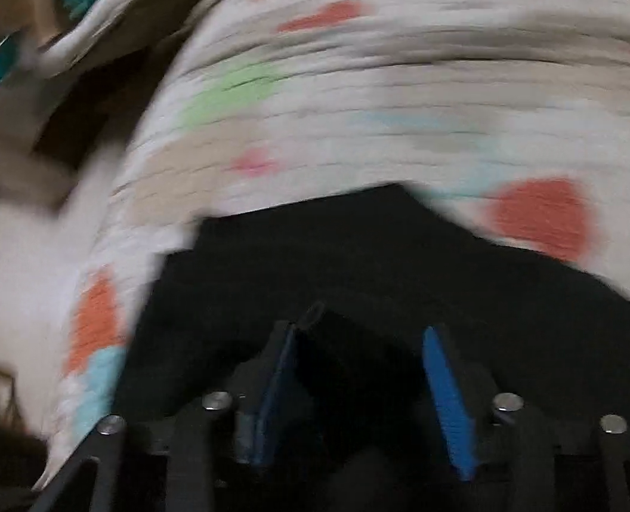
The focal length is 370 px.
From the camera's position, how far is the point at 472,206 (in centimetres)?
16.9

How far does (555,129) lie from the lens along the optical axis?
0.547ft

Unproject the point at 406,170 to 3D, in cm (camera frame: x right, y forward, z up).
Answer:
(4.9, 19.0, 4.6)

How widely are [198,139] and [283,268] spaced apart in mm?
150

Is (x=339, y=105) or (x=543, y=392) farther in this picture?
(x=339, y=105)

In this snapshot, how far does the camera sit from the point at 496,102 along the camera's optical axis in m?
0.187

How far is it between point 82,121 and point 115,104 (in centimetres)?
13.4

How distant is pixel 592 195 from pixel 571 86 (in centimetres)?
8.2

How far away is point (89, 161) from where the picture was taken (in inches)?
40.42

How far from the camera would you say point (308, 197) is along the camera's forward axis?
0.201 m

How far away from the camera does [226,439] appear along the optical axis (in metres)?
0.067

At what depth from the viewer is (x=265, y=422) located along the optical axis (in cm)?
6.9

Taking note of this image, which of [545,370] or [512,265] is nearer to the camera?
[545,370]

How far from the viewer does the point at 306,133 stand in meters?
0.222

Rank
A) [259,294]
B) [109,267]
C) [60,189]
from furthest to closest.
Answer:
[60,189], [109,267], [259,294]

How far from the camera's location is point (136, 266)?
222mm

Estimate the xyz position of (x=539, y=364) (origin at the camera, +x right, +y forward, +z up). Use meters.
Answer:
(0.078, 0.109, -0.041)

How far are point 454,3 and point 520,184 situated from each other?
18.0 centimetres

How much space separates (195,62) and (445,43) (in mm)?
241

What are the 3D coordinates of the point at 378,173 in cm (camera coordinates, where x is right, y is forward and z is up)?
(3.4, 19.5, 4.5)

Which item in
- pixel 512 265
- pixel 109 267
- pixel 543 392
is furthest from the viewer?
pixel 109 267

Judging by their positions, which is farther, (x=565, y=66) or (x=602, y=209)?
(x=565, y=66)
